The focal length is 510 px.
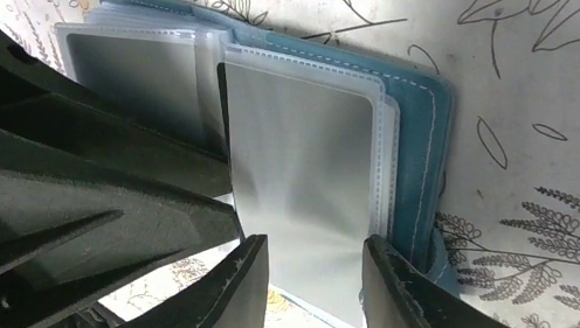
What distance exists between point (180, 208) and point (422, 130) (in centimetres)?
7.4

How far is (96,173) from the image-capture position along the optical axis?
144 mm

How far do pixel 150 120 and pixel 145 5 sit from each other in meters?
0.045

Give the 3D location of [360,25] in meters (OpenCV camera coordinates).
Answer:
(0.018, -0.035, 0.129)

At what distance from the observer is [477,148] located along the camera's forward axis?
118 millimetres

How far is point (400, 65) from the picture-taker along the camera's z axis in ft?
0.410

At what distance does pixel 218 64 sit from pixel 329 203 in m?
0.054

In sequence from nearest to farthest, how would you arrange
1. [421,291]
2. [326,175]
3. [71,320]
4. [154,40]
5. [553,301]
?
[421,291] → [553,301] → [326,175] → [154,40] → [71,320]

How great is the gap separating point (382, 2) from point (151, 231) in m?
0.093

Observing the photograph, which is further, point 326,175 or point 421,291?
point 326,175

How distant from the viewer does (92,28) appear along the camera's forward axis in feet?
0.600

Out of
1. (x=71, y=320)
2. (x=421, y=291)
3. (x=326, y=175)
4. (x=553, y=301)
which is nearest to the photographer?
(x=421, y=291)

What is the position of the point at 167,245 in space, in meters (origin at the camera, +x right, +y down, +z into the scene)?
(-0.038, 0.026, 0.158)

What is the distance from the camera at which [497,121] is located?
0.112m

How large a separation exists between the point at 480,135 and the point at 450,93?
0.012 m

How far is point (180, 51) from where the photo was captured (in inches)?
6.37

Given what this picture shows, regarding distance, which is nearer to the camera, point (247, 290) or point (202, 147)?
point (247, 290)

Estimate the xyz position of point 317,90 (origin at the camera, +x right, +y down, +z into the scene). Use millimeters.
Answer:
(7, -19, 135)

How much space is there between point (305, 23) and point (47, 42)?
0.204 metres

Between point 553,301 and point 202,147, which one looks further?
point 202,147

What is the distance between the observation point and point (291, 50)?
0.472ft

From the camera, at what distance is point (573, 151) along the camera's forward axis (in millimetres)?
102

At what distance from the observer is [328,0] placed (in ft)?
0.439
